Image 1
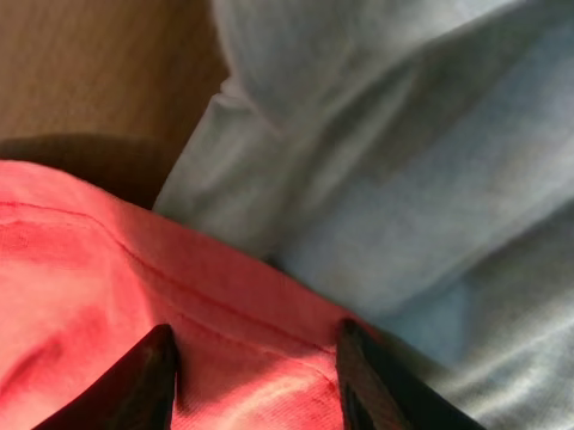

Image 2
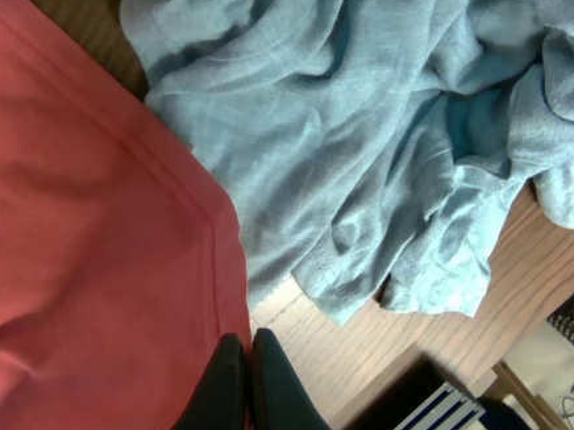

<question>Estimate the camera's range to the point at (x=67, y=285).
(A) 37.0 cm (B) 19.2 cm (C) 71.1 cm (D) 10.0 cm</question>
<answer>(B) 19.2 cm</answer>
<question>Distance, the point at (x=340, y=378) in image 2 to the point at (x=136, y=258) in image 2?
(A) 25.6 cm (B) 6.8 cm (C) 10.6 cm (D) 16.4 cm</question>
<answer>(D) 16.4 cm</answer>
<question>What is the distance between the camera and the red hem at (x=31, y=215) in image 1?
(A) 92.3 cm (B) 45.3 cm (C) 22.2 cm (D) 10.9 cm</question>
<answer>(D) 10.9 cm</answer>
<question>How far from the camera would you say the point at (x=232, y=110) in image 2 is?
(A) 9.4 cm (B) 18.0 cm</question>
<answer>(B) 18.0 cm</answer>
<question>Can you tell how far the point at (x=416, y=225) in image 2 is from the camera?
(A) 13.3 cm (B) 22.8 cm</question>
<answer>(B) 22.8 cm</answer>
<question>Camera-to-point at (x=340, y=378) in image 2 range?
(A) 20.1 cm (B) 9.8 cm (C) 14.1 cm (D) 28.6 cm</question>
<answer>(D) 28.6 cm</answer>
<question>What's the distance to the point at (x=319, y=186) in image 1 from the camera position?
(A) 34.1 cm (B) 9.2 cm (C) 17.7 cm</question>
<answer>(B) 9.2 cm</answer>
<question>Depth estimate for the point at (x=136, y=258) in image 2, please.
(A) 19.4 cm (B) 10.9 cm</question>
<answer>(A) 19.4 cm</answer>
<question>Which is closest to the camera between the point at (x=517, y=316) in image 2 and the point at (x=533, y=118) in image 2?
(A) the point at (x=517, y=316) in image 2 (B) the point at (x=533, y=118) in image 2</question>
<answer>(B) the point at (x=533, y=118) in image 2</answer>
